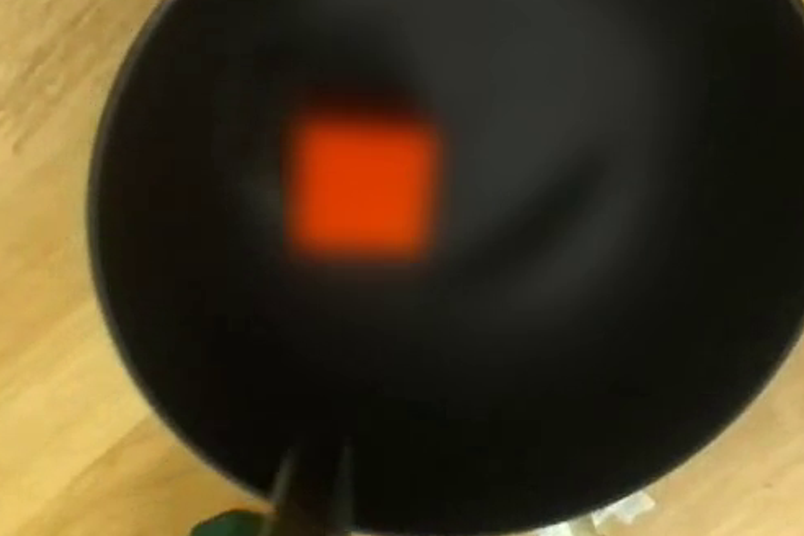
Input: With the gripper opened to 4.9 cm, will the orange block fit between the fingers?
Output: yes
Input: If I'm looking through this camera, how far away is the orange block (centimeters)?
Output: 30.2 cm or so.
